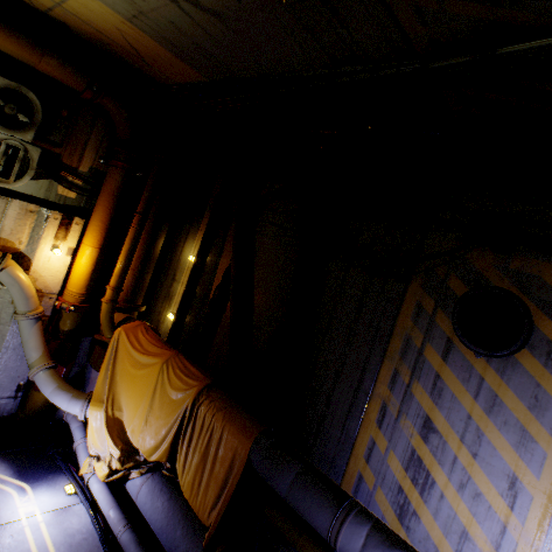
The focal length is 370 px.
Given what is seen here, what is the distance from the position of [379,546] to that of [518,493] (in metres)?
1.62

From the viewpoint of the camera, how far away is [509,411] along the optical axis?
4398mm

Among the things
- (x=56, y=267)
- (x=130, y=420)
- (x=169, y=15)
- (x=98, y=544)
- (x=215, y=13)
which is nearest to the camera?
(x=215, y=13)

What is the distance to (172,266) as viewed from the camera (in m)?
8.83

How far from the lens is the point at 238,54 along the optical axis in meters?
4.95

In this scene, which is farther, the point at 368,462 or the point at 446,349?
the point at 368,462

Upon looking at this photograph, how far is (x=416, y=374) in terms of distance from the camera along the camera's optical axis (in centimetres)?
506

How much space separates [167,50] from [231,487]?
6.38m

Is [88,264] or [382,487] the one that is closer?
[382,487]

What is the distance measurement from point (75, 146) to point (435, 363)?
729 cm

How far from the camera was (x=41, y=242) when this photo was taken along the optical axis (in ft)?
22.2

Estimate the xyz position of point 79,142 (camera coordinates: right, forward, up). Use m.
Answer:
(-3.89, 7.03, 2.65)

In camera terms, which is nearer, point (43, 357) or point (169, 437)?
point (169, 437)

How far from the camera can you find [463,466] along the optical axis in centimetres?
460

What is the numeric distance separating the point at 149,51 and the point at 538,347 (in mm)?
6915

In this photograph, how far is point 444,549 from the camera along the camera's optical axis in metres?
4.63

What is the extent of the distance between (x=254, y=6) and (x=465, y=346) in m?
4.63

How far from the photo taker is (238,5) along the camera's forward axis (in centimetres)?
385

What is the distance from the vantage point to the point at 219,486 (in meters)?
5.21

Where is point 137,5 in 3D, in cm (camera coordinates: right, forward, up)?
(-183, 451, 357)

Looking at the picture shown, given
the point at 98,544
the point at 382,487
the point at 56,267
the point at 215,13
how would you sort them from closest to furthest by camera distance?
the point at 215,13
the point at 382,487
the point at 98,544
the point at 56,267

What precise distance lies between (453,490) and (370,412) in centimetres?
121

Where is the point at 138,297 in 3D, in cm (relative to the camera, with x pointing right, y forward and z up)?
(-297, 801, -41)
